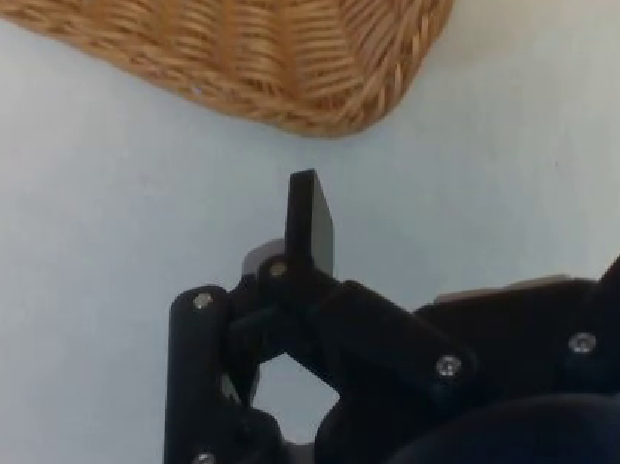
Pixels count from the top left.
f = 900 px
[request] How distant is the basket at pixel (263,14) from the point at (495,30), in centimetres? Use a full sentence.
[reply] The straight-line distance between the point at (495,30) and the basket at pixel (263,14) is 9.7 centimetres.
[request] How distant is the point at (516,265) from the point at (162,350), in centimetres? Use a full sentence.
[reply] The straight-line distance between the point at (162,350) and the point at (516,265) is 20.1 centimetres.
[request] How distant is the point at (194,247) from the point at (228,437), in centimetres? Use a full sentence.
[reply] The straight-line distance between the point at (228,437) and the point at (194,247) is 32.0 centimetres.
